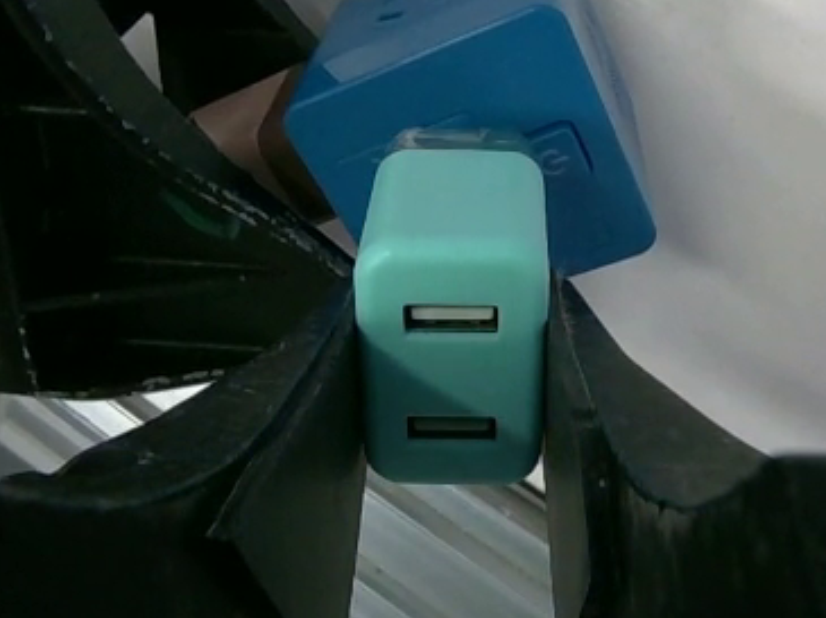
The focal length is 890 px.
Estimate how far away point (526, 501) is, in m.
0.26
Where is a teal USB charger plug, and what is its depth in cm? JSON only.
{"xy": [453, 270], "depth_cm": 11.7}
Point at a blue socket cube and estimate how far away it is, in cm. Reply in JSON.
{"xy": [478, 39], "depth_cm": 16.0}
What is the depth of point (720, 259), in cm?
23.4
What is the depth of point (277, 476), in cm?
8.0
